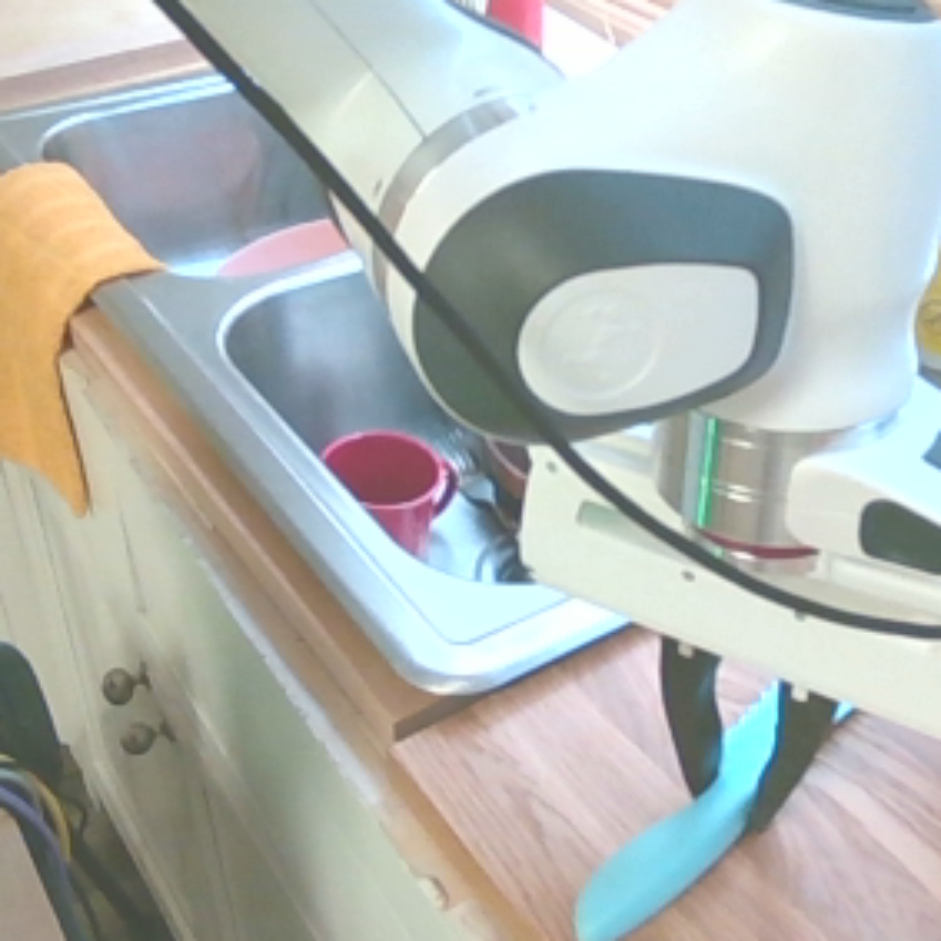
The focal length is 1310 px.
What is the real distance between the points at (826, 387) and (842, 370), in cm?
0.7
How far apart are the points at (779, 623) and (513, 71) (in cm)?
21.8
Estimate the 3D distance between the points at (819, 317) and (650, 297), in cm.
6.7
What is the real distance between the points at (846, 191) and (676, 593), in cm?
18.7
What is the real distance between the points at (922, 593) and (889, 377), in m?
0.073
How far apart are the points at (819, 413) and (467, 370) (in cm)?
12.0
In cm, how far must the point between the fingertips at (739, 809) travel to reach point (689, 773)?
3.0
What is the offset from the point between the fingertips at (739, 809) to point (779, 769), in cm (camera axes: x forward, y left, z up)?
-4.0, -0.8, 2.7
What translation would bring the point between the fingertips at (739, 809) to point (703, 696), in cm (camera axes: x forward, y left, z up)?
-3.5, 2.2, 5.5
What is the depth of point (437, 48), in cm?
43.0
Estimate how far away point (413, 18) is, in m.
0.429
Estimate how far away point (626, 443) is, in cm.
49.7
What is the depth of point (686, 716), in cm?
54.3
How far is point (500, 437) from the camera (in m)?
0.384
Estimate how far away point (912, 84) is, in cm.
36.3
